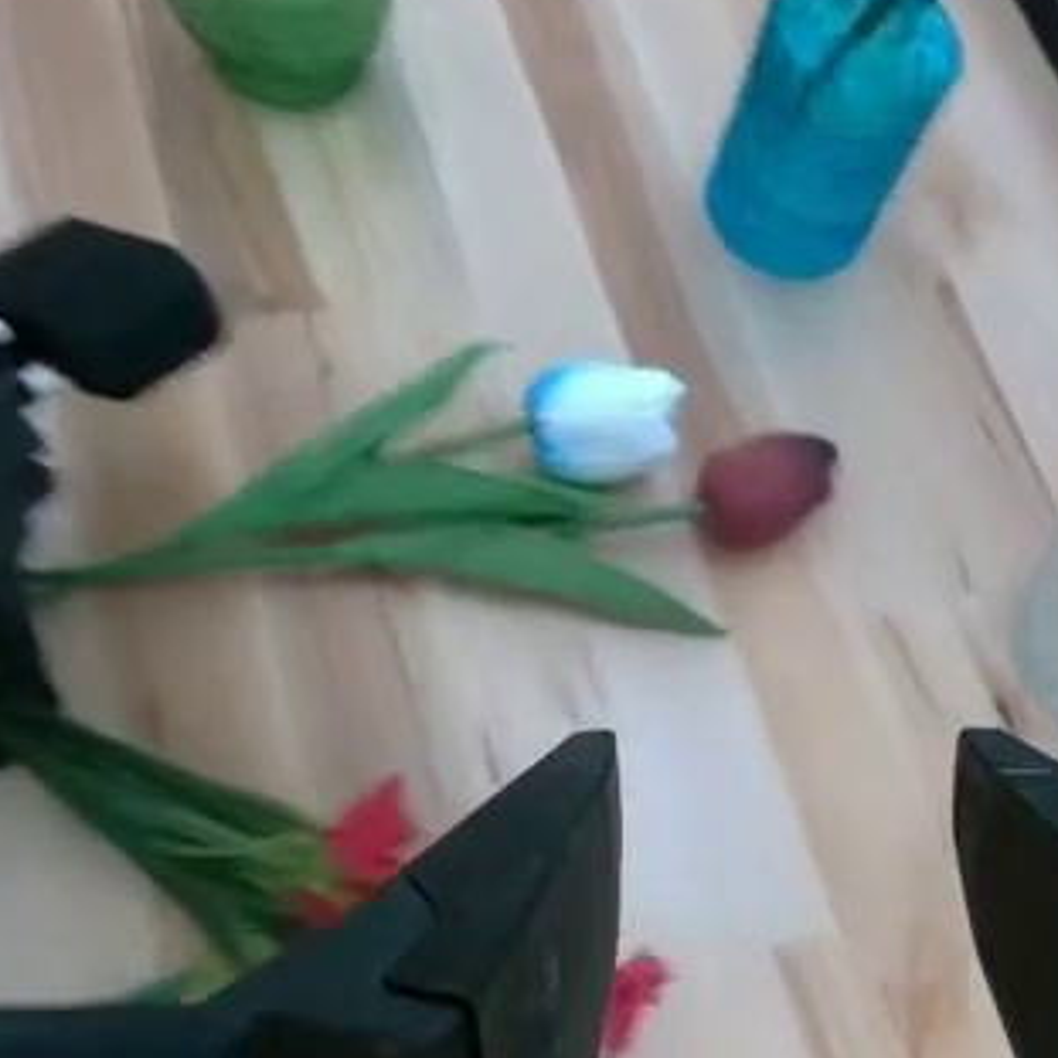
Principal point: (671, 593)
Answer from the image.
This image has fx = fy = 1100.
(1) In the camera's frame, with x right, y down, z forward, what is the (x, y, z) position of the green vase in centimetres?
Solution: (-12.4, -17.5, 33.7)
